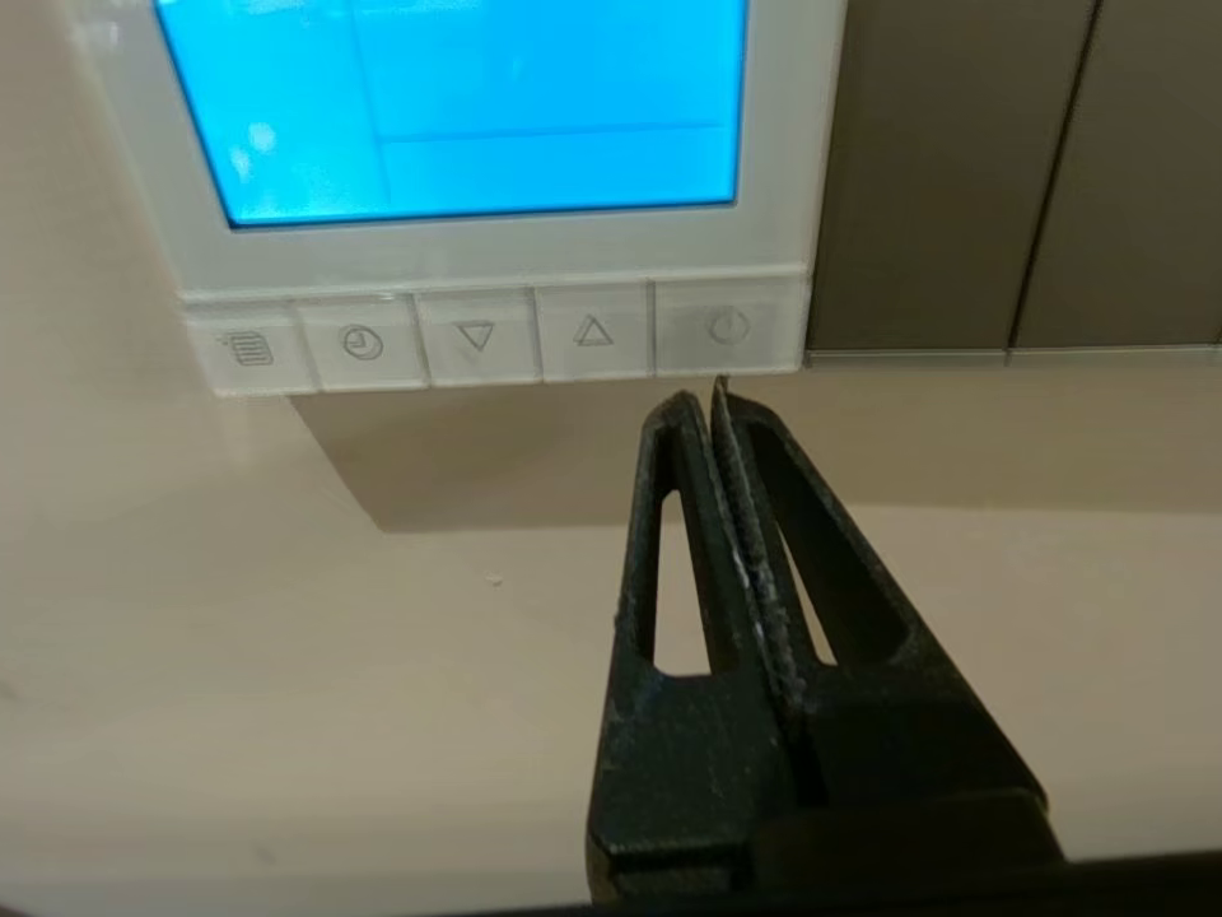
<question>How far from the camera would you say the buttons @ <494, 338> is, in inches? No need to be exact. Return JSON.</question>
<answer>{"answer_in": 4}</answer>
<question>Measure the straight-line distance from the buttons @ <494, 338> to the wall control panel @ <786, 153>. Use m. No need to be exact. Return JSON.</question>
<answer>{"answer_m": 0.04}</answer>
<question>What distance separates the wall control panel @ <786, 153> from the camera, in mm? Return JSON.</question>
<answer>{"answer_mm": 96}</answer>
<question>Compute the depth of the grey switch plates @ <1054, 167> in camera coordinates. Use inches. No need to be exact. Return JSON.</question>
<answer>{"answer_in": 4}</answer>
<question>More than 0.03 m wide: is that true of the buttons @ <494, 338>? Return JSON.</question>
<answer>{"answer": false}</answer>
